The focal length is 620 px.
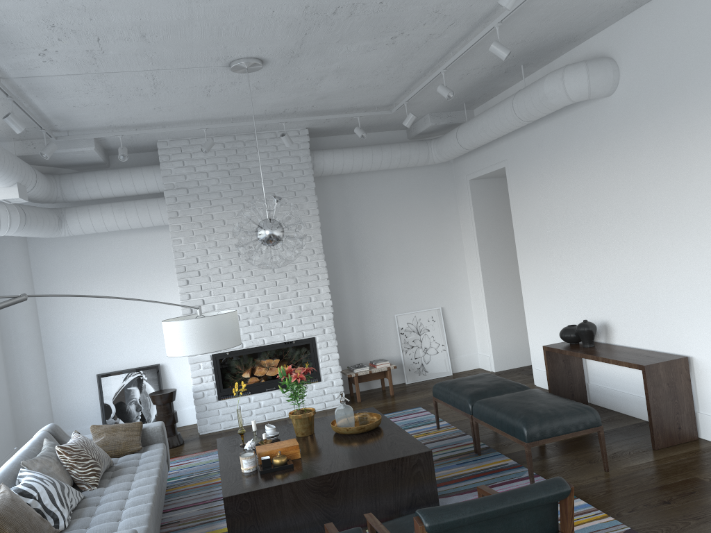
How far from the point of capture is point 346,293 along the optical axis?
772 centimetres

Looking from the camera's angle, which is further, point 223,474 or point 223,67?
point 223,67

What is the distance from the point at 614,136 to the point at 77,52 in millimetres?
4056

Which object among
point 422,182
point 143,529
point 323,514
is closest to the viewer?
point 143,529

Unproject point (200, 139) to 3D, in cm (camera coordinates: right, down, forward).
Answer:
(-170, -139, 673)

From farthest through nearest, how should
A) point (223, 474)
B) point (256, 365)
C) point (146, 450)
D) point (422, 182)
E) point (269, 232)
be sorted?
point (422, 182)
point (256, 365)
point (146, 450)
point (269, 232)
point (223, 474)

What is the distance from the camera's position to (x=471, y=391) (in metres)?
5.04

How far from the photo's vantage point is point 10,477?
371 centimetres

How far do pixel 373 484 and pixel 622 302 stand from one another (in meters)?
2.78

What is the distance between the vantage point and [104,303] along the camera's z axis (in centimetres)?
702

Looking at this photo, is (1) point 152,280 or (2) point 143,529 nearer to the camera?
(2) point 143,529

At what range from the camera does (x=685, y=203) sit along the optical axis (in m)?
4.41

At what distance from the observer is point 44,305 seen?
6.86 m

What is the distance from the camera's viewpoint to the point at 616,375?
5.42m

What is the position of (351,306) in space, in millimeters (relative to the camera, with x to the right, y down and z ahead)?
(-48, 501, 7734)

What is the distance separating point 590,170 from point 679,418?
2164mm

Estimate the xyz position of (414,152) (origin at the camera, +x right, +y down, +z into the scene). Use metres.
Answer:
(0.71, -1.38, 7.46)

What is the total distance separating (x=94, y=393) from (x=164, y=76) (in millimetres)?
3995

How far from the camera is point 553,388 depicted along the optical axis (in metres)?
5.73

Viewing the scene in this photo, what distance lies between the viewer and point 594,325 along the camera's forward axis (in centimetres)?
535

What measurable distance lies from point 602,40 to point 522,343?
13.2 feet

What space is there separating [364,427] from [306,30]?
2778 mm
